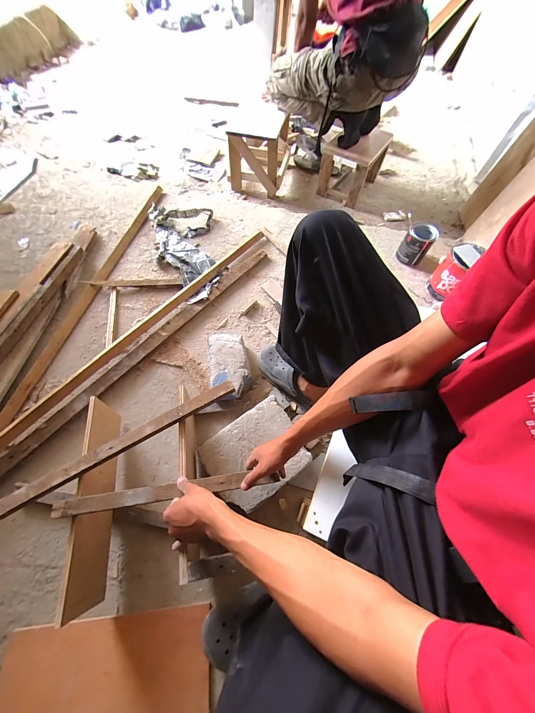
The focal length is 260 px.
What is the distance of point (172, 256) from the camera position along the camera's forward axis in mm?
1006

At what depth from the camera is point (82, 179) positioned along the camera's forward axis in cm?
124.5

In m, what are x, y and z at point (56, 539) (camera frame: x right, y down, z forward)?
(-0.499, 0.434, 0.619)

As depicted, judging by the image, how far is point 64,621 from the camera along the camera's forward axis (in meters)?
0.439

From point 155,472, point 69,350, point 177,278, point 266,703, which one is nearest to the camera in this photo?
point 266,703

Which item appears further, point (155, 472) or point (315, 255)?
point (155, 472)

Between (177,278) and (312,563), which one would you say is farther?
(177,278)

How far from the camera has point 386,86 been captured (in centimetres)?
99.4

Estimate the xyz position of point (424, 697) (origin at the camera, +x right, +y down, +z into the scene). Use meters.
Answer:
(0.109, 0.235, 0.178)

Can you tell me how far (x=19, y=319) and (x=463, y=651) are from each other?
1.164m

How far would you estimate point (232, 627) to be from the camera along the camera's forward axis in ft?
1.662

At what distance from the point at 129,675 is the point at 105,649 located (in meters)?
0.069

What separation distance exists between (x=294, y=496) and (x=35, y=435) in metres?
0.704

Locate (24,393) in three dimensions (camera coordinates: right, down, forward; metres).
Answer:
(-0.711, 0.107, 0.761)

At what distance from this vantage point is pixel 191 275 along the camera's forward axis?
97.9 cm

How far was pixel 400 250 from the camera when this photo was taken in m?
1.096

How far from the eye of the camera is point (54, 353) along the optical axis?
2.736 ft

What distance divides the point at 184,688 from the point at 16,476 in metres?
0.610

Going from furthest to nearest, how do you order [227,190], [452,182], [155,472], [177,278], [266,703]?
[452,182] > [227,190] > [177,278] > [155,472] > [266,703]

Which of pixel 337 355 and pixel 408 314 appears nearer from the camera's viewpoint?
pixel 408 314

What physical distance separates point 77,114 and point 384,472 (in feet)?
7.900

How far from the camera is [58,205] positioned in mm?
1154

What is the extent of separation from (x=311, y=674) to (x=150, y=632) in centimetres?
48.7
